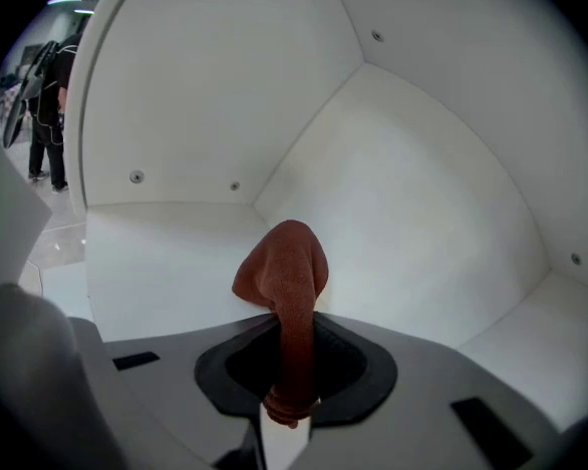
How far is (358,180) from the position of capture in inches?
7.01

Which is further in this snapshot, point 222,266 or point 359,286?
point 359,286

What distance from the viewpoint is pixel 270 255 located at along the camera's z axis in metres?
0.11

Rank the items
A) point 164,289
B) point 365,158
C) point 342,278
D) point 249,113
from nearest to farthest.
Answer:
point 164,289
point 249,113
point 365,158
point 342,278

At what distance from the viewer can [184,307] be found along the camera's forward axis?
0.357ft

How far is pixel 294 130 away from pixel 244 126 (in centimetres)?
8.0

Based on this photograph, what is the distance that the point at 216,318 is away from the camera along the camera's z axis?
0.401ft

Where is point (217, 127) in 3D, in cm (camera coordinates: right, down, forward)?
(-8.3, -11.6, 13.5)

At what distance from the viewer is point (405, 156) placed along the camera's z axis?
0.14 m

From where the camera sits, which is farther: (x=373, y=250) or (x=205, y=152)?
(x=373, y=250)

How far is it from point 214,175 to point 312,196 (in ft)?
0.45

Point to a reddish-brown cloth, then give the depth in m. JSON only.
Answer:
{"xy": [290, 273], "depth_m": 0.105}

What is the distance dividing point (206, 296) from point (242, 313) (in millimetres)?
40

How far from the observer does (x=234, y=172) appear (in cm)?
19.8

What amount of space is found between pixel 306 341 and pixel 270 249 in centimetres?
7.1

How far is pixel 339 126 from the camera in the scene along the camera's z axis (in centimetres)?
17.9

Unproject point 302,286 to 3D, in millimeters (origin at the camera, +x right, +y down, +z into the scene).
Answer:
(6, 35, 101)

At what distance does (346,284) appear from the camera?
0.656 feet

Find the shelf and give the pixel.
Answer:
(154, 275)
